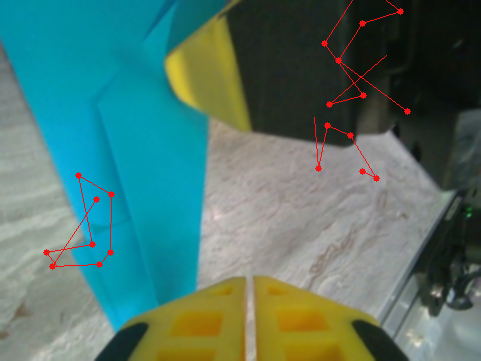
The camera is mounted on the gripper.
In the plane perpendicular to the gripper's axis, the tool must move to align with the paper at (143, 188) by 1.6 inches to the left and 0.8 inches up.
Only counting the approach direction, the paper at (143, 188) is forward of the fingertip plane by 1.2 inches.
